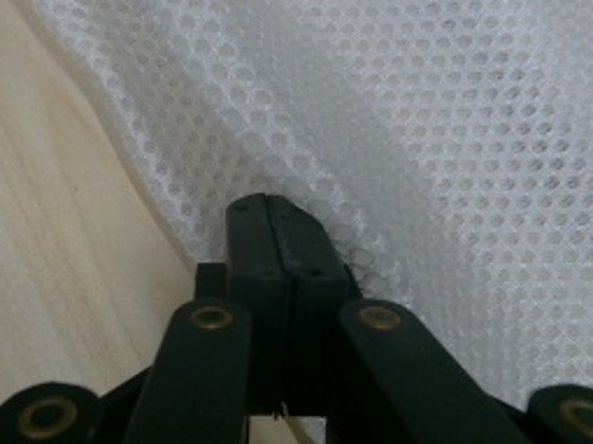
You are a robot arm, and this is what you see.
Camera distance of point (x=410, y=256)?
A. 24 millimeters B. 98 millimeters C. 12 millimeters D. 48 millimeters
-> B
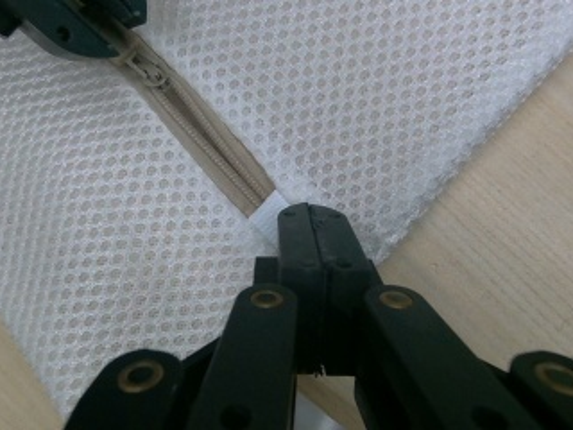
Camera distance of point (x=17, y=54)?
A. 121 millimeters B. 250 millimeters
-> A
